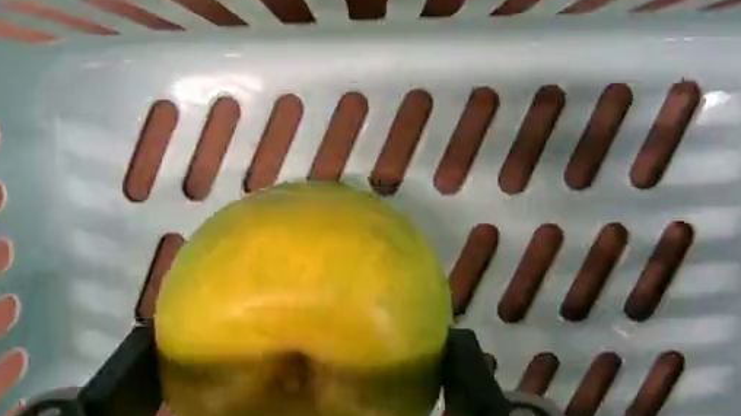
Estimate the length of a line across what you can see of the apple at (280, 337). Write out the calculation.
True size ≈ 6.9 cm
Endpoints: (156, 337), (447, 337)
Size in the image = 447 - 156 = 291 px
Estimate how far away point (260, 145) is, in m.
0.195
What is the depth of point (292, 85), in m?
0.192
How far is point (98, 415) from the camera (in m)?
0.109
